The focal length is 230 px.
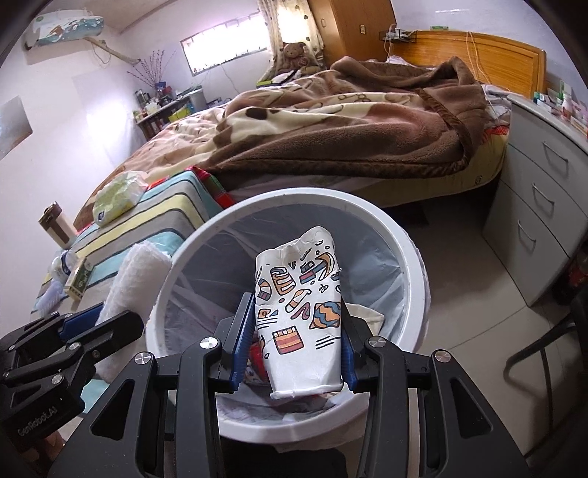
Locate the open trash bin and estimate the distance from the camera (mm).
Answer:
[412, 250], 154 mm

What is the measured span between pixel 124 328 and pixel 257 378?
132mm

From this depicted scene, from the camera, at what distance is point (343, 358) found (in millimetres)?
80

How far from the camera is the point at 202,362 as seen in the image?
0.219 ft

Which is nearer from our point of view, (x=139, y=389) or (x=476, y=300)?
(x=139, y=389)

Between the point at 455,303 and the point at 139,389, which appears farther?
the point at 455,303

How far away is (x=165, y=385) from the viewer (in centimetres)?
6.3

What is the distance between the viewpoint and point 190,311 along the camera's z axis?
0.222m

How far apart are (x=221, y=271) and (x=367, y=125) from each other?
43.6cm

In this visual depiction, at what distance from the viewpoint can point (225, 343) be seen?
8.0cm

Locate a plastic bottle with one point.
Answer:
(61, 267)

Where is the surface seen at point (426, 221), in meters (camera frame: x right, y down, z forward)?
(0.570, -0.090, 0.807)

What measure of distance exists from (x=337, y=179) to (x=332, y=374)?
0.439m

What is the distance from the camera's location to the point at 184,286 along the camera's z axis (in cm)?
22.5

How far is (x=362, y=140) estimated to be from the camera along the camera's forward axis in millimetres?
439

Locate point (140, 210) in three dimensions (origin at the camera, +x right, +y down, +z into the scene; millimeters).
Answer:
(-289, -66, 370)

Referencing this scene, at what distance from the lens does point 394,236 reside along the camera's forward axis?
168 millimetres

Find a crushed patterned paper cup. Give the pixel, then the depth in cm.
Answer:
(298, 316), 9.6 cm

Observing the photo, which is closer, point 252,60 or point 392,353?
point 392,353

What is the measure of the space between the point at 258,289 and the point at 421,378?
0.283 ft
